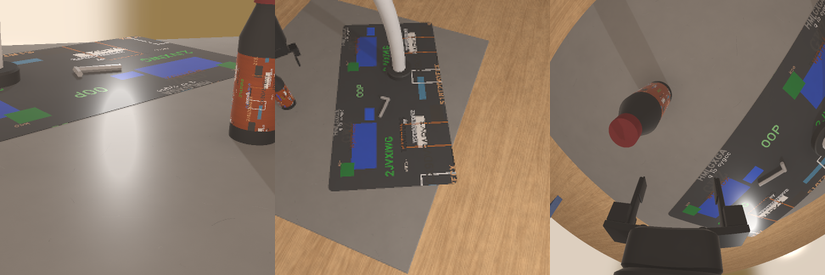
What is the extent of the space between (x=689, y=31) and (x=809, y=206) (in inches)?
108.84

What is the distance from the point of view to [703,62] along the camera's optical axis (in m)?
0.24

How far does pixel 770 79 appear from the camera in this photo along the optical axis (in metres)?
0.24

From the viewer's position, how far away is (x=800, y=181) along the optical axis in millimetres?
354

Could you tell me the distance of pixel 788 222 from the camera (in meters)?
2.00

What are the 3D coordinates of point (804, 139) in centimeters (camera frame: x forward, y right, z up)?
(29.4, 26.3, -0.6)

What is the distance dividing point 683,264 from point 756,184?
0.35 m

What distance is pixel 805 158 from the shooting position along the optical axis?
316mm

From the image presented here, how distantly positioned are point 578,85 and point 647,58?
15.8cm

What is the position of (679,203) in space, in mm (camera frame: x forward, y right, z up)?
(399, -23, -173)

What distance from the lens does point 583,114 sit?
29.2 centimetres

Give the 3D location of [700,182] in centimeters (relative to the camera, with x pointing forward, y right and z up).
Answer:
(36.0, 3.1, -10.5)

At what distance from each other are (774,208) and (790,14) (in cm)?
49.7

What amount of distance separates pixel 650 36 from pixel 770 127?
0.27 metres

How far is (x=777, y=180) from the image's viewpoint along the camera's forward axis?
13.80 inches

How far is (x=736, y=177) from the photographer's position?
1.141 ft

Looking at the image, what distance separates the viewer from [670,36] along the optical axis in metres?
0.22

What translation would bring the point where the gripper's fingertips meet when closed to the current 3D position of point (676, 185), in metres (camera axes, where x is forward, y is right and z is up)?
(0.225, -0.019, -0.072)

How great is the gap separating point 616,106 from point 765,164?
0.34 meters
